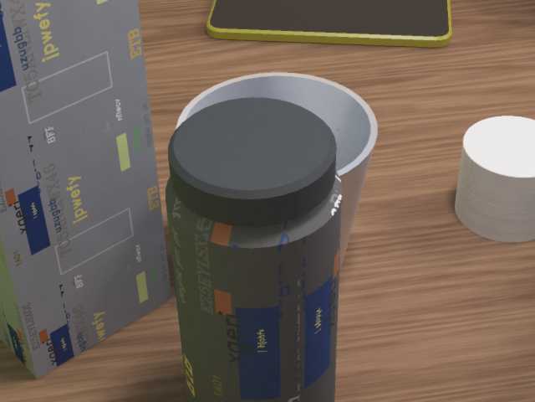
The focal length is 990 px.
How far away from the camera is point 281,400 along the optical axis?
365mm

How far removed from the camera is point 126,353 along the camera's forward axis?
0.434m

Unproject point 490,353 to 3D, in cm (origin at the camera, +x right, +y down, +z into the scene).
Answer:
(9.6, 6.6, 43.0)

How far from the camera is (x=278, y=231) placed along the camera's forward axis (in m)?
0.316

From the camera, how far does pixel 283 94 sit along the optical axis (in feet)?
1.531

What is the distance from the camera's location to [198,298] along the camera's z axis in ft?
1.113

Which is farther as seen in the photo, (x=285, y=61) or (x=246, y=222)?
(x=285, y=61)

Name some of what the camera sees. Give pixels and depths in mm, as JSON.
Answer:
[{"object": "jar", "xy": [256, 251], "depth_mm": 316}]

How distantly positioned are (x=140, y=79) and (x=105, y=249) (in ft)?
0.251

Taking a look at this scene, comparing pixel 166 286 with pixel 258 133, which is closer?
pixel 258 133

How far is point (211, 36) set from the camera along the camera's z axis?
25.24 inches

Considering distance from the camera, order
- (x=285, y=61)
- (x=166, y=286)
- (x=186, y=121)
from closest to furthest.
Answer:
(x=186, y=121), (x=166, y=286), (x=285, y=61)

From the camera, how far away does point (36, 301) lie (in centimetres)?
40.1

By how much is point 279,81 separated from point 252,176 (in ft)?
0.525

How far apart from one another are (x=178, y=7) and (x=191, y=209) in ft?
1.253

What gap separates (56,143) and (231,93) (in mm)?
114

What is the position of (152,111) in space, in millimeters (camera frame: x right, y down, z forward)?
(-67, -52, 579)

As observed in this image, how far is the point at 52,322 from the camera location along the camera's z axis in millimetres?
413
